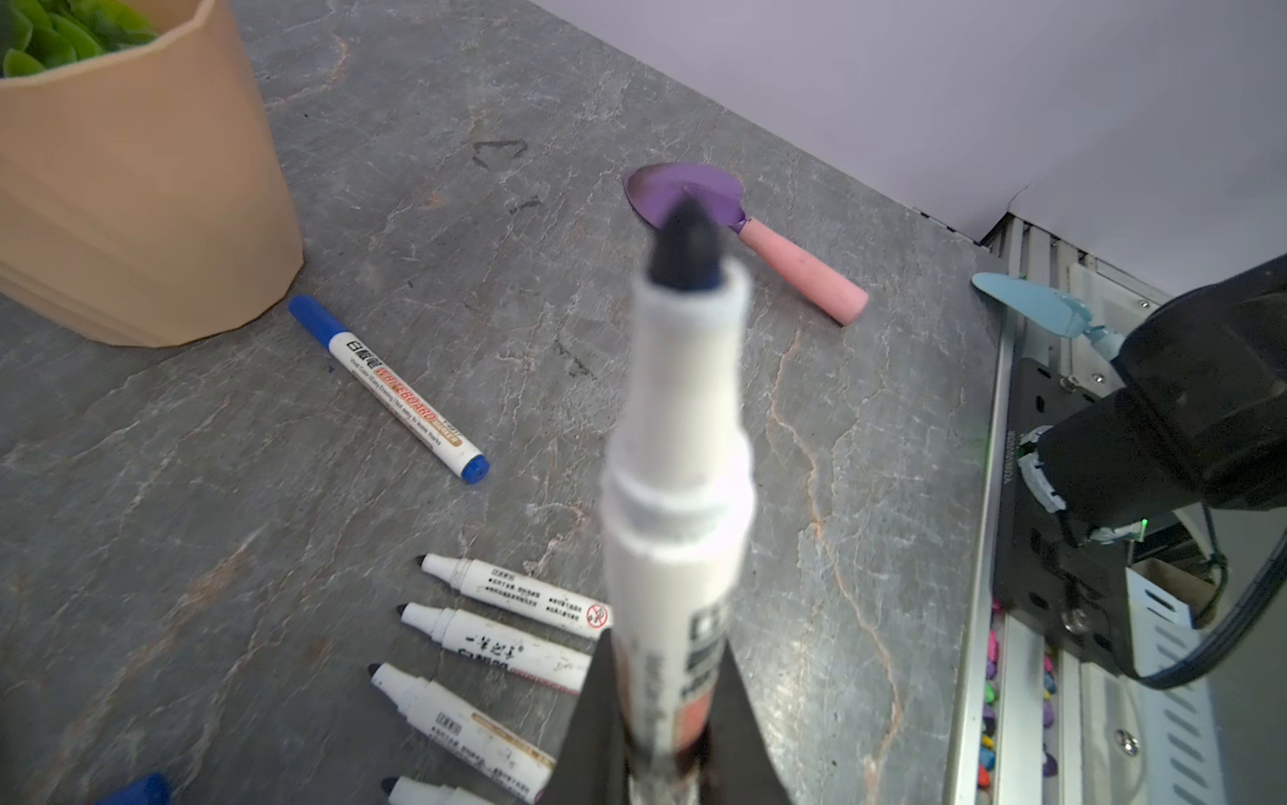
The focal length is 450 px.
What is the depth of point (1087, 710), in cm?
22.3
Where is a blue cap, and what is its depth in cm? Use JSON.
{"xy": [315, 316], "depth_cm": 23.5}
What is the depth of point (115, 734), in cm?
15.2
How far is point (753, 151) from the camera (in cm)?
43.7
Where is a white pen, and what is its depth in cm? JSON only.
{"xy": [471, 635], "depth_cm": 17.6}
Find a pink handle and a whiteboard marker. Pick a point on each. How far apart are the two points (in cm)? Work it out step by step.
Pink handle: pixel (802, 270), depth ≈ 31.9 cm
Whiteboard marker: pixel (436, 431), depth ≈ 21.4 cm
Gap in the image plane ≈ 22.9 cm
Depth gap = 31.9 − 21.4 = 10.5 cm
Straight-line distance = √(gap in the image plane² + depth gap²) = √(22.9² + 10.5²) = 25.2 cm
